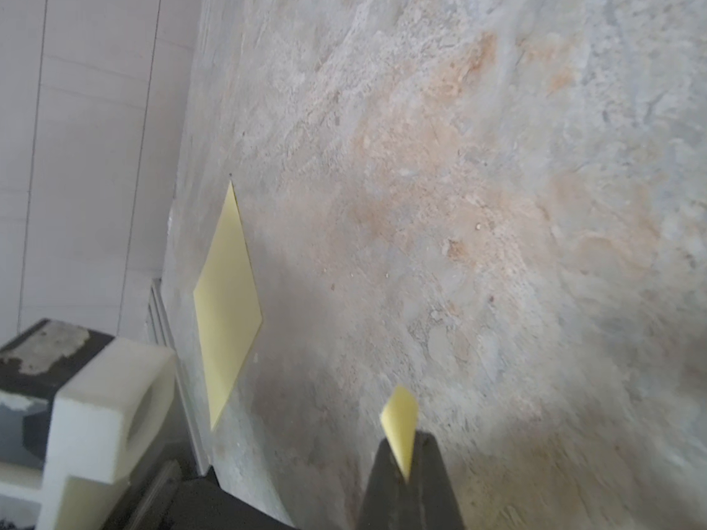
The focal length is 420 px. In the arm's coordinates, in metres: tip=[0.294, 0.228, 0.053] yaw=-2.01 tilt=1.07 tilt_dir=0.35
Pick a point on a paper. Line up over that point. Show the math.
Paper: pixel (402, 418)
Spot straight below the gripper: (522, 424)
Offset right in the image ~ 0.001 m
Offset up in the image ~ 0.008 m
Image right, in the arm's axes = (cos(yaw), sin(yaw)) = (cos(-2.01), sin(-2.01)) = (-0.425, -0.905)
Image up, in the arm's axes = (-sin(yaw), cos(yaw)) = (0.905, -0.425)
Move = offset right * image right + offset up * image up = 0.001 * (-0.425, -0.905) + 0.008 * (0.905, -0.425) = (0.007, -0.004) m
New position = tip + move = (0.294, 0.228) + (0.007, -0.004) = (0.301, 0.224) m
Length of the move = sqrt(0.007**2 + (-0.004)**2) = 0.008 m
Lined up already (within 0.02 m)? 0.008 < 0.02, so yes
